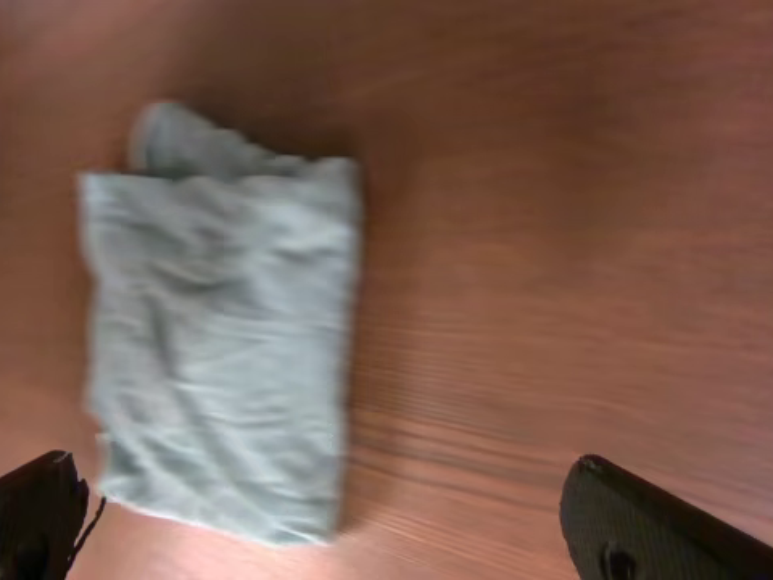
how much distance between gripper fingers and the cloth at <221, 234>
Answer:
Approx. 17 centimeters.
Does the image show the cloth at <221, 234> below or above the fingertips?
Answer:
Above.
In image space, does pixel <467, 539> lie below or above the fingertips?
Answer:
Below.
